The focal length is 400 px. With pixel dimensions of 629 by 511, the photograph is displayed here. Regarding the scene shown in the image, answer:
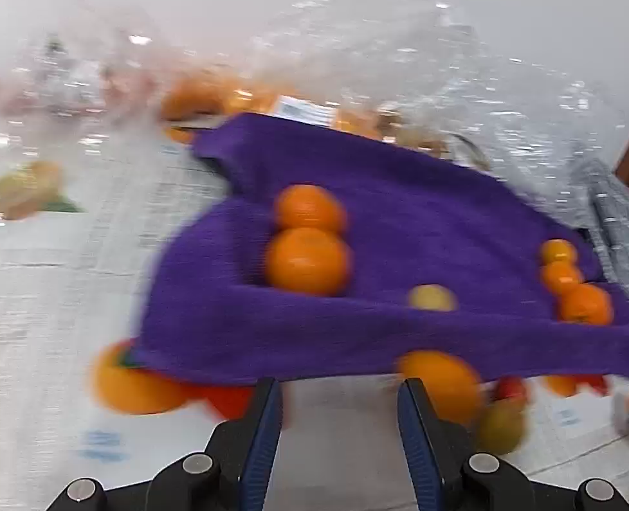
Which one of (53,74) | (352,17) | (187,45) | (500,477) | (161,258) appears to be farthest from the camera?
(187,45)

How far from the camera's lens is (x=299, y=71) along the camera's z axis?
389 millimetres

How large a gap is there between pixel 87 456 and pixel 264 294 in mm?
94

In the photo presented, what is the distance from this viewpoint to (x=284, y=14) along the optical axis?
36.7 cm

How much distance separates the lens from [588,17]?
42.6cm

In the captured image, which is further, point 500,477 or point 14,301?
point 14,301

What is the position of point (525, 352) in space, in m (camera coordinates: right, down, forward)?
(0.119, 0.053, 0.196)

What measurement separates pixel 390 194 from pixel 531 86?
0.21 m

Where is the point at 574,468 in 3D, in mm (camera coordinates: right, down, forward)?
(144, 116, 162)

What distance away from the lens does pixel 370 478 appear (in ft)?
0.46

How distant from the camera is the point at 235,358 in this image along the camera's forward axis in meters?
0.15

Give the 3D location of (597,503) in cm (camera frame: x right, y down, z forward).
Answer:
(5.5, 4.7, 5.1)

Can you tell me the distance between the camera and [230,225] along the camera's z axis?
0.18m

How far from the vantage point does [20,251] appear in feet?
0.57

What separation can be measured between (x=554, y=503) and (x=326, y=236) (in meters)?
0.17

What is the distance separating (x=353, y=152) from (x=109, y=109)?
20.6 centimetres

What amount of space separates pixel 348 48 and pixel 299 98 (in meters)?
0.09

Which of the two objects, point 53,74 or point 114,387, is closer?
point 114,387

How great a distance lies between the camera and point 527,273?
0.29 metres

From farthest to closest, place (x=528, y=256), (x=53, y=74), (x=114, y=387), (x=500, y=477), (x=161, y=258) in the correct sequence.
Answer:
(x=528, y=256) → (x=53, y=74) → (x=161, y=258) → (x=114, y=387) → (x=500, y=477)

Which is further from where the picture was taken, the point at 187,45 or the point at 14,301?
the point at 187,45

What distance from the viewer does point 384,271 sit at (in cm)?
24.4

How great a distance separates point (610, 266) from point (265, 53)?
43.8 cm
